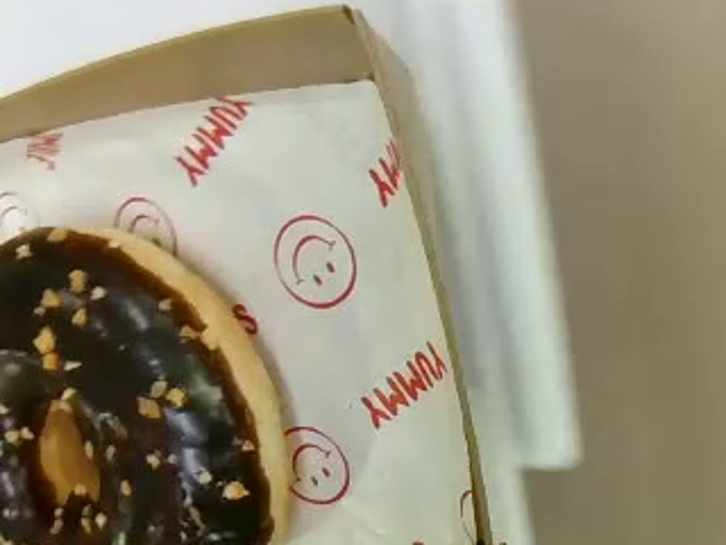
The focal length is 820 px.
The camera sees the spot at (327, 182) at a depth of 5.8 inches.
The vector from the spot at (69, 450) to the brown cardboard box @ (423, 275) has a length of 3.1 inches.
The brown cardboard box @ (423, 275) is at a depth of 5.8 inches.
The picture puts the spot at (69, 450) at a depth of 6.2 inches.
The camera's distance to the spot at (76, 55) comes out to 7.4 inches.
